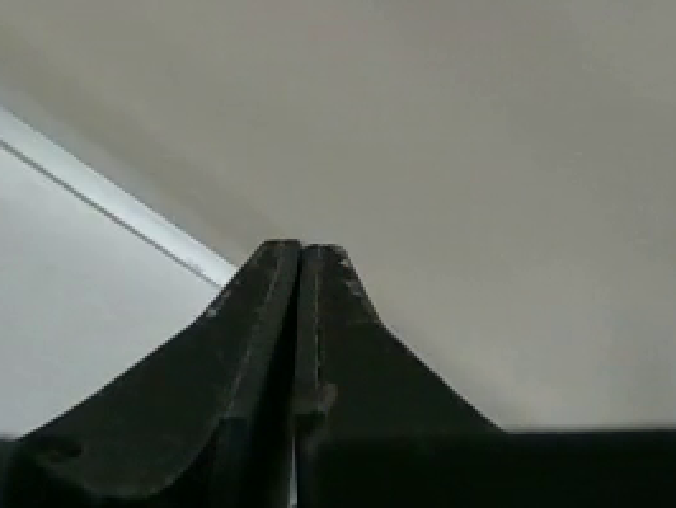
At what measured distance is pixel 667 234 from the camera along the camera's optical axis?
0.573 m

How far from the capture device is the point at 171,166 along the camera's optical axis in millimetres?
619

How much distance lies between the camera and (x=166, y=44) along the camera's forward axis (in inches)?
20.95

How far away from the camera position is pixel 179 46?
0.532 meters

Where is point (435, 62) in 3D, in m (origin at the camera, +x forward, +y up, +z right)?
(0.501, 0.099, 0.050)

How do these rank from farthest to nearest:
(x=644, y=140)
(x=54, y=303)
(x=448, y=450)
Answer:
(x=54, y=303), (x=644, y=140), (x=448, y=450)

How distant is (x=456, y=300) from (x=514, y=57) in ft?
0.746

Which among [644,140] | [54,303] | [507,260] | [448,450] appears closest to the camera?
[448,450]

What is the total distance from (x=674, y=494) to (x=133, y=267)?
23.59 inches

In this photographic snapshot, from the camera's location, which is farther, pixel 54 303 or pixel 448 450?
pixel 54 303

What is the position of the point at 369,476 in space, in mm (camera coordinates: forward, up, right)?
(33, -7, 1)

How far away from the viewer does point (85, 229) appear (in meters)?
0.601

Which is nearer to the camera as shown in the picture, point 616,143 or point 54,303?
point 616,143

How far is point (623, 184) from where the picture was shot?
0.545 meters

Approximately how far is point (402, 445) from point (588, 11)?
45.2cm

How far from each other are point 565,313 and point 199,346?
581mm

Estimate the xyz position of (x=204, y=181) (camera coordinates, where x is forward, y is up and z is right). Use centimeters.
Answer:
(62.4, 4.7, -8.4)

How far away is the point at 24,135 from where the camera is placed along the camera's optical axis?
593mm

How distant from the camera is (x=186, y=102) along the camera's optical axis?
0.568 m

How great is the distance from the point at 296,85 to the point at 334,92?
22 millimetres

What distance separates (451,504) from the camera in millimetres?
33

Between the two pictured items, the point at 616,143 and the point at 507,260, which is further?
the point at 507,260

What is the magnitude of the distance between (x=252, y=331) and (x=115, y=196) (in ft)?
1.760
